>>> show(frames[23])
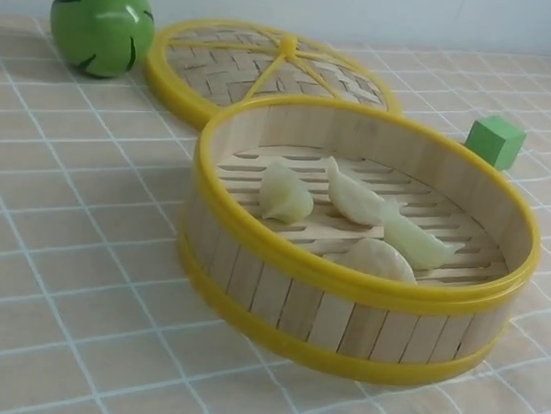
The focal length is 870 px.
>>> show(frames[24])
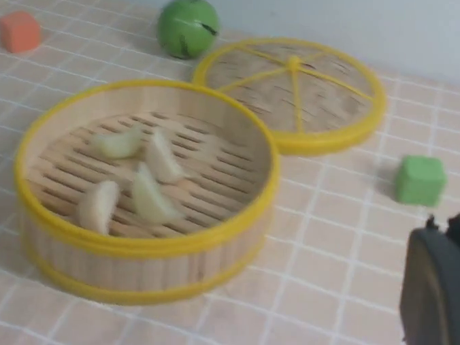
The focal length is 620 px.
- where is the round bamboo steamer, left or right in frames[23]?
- right
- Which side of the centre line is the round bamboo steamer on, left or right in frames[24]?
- left
